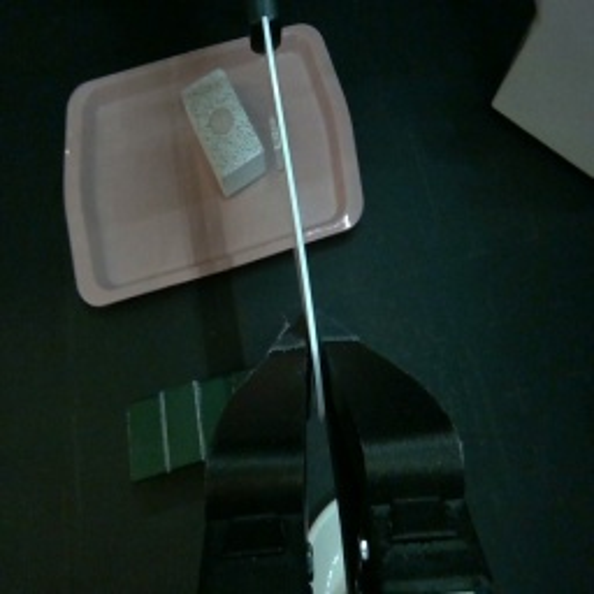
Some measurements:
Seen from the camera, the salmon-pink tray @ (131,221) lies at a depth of 259 millimeters.
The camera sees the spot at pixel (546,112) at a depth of 261 millimeters.
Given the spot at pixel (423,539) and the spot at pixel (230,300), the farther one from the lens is the spot at pixel (230,300).
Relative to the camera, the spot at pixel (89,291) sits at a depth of 246 millimeters.
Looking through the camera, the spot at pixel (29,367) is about 238 millimeters away.
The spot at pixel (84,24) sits 307 millimeters from the camera.
